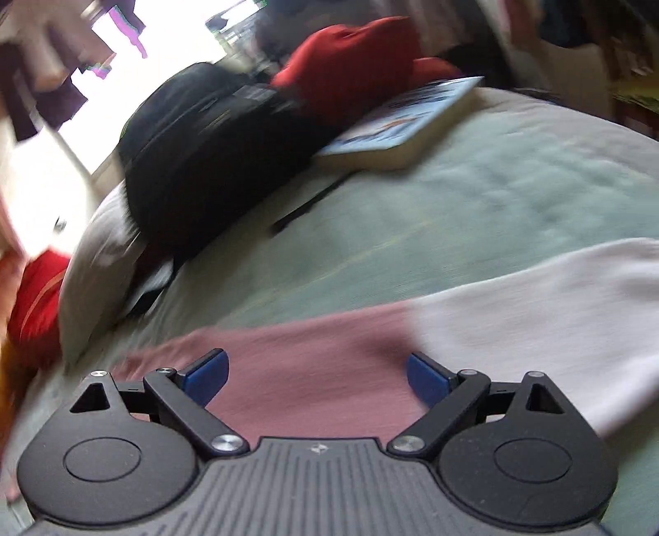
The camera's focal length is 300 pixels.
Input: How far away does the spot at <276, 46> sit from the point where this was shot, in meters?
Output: Depth: 1.143 meters.
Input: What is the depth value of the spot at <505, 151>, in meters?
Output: Depth: 0.248 meters.
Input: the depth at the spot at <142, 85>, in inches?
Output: Estimated at 68.1 inches.
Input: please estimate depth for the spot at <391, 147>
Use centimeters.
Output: Roughly 32.2 centimeters from the viewpoint.
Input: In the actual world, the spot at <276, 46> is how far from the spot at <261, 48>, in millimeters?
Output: ~72 millimeters
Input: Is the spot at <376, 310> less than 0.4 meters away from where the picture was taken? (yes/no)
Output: yes
